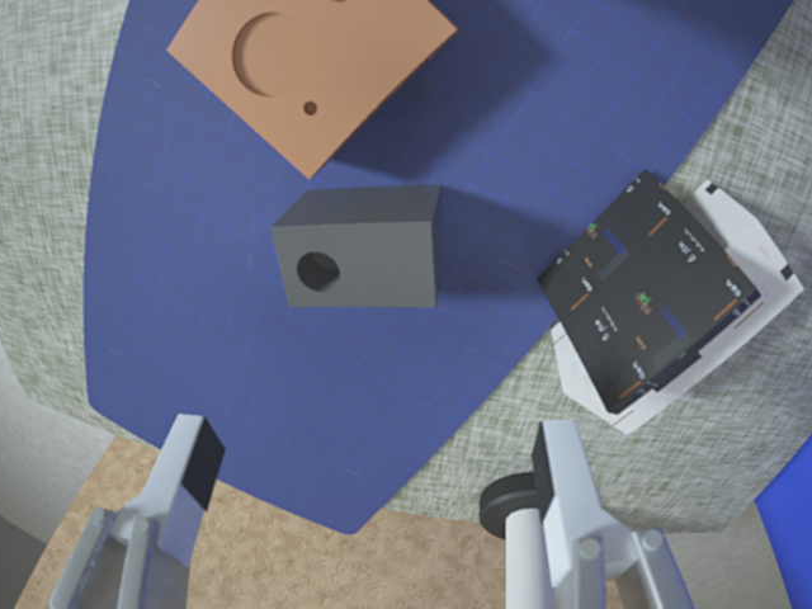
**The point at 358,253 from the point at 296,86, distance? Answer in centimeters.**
8.2 centimeters

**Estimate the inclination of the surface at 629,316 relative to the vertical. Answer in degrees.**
23°

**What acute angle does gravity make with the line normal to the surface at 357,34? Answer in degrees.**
0°

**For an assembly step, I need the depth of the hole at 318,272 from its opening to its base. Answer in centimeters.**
2.3 centimeters

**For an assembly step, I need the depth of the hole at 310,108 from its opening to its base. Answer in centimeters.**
0.6 centimeters

